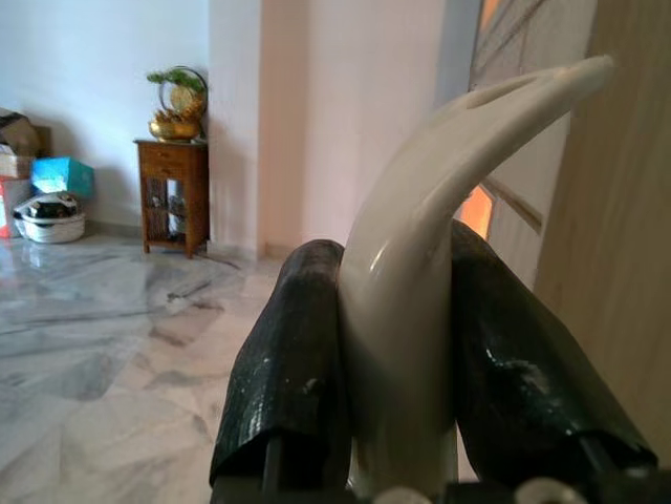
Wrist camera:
How far off is the spot at column 370, row 350 from whoever took this picture? No need to be exact. approx. 7 centimeters
From the camera, how far is the spot at column 434, row 256? No need to be exact. approx. 6 centimeters
I'd like the distance from the camera to the spot at column 435, row 427. No need to be exact. approx. 7 centimeters
What's the distance to the spot at column 444, row 273 from the camera position? No need to be exact. approx. 6 centimeters
Depth estimate for the spot at column 406, row 470, please. No need to be exact. approx. 7 centimeters
Please estimate how far the spot at column 434, row 256 lies from the spot at column 406, row 470. No need to be exact. approx. 4 centimeters
